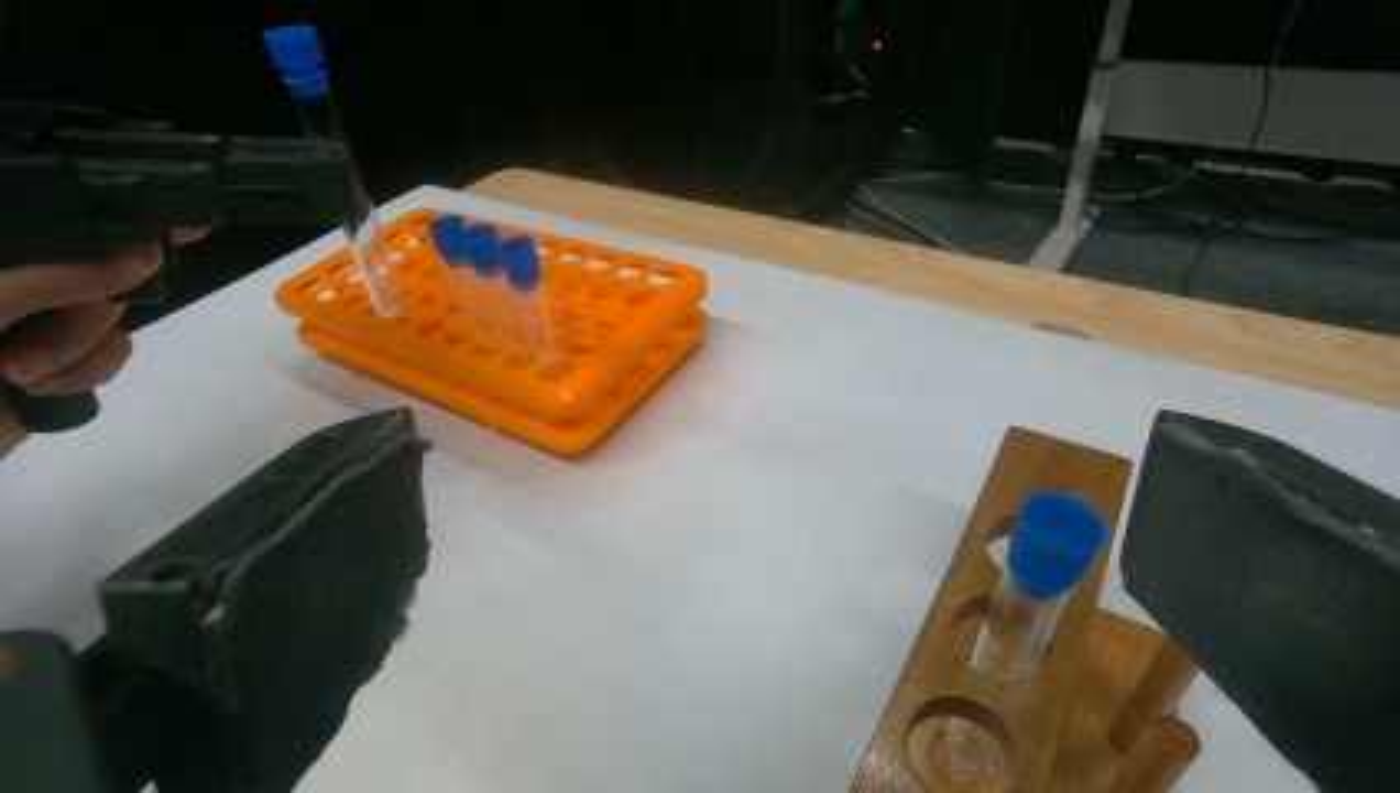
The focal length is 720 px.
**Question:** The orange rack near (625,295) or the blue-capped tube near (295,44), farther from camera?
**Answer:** the orange rack

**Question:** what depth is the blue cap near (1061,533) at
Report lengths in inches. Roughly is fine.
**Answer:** 6in

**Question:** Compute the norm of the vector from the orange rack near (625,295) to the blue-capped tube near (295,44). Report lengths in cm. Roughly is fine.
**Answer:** 18cm

